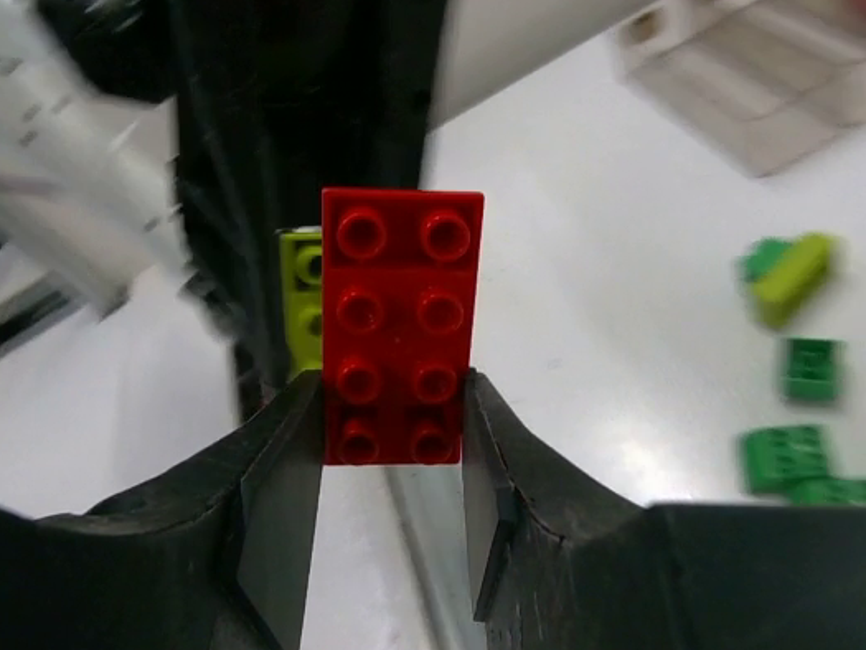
If a grayscale depth render shows close things white and distant things black, which would be whiter, the single-stud green brick at [784, 456] or the long red lego at [401, 249]? The long red lego
In image terms, which way, left or right, should the gripper shift to go from the green lego at [820, 490] over to the long red lego at [401, 249]? Left
Once the picture is given a quarter turn to the right, is the green lego at [820, 490] positioned lower or higher than the long red lego at [401, 249]? Lower
If the long red lego at [401, 249] and the single-stud green brick at [784, 456] swapped places, would the long red lego at [401, 249] look smaller to the camera afterward? Yes
